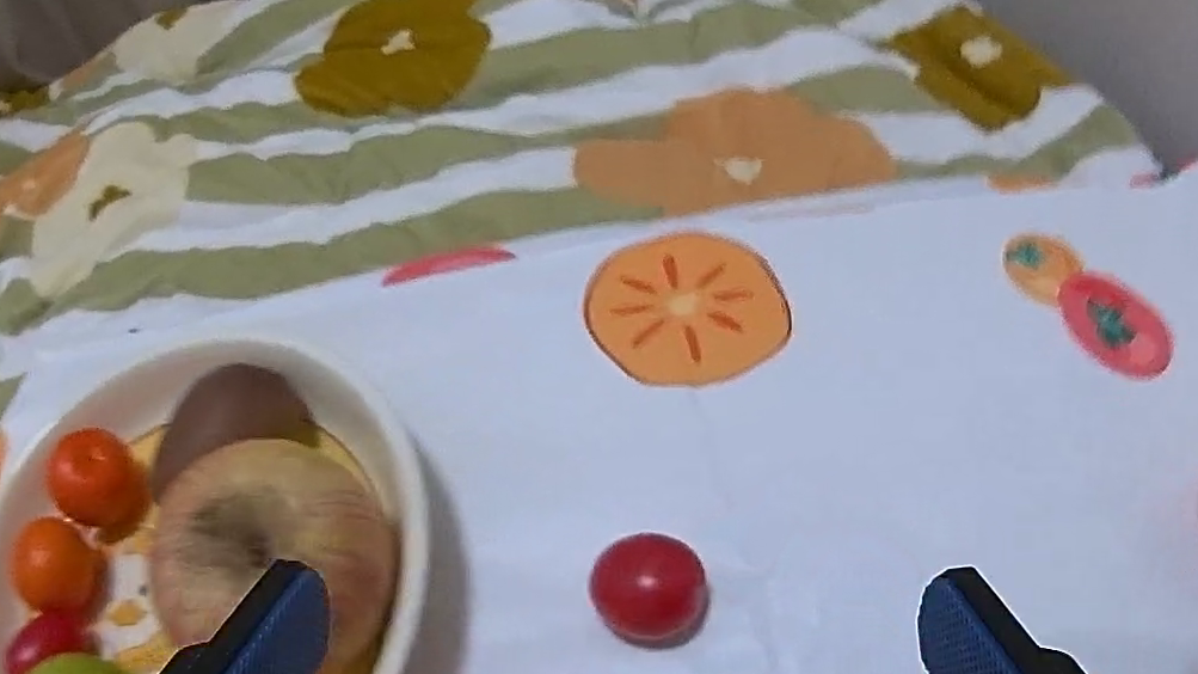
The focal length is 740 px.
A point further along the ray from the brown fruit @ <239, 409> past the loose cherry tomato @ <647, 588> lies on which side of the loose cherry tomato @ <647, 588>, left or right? right
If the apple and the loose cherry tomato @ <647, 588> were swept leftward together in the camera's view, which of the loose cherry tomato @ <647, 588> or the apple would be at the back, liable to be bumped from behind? the loose cherry tomato
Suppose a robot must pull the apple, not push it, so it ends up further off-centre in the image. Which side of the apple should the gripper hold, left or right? left
